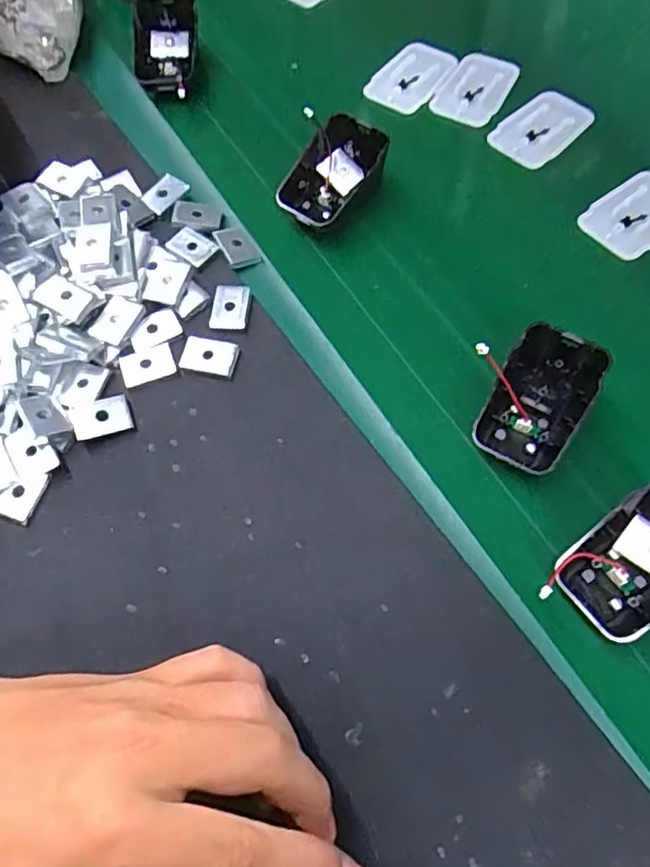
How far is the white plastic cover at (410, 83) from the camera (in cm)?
44.5
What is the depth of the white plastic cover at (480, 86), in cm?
43.3
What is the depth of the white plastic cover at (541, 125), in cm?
41.3
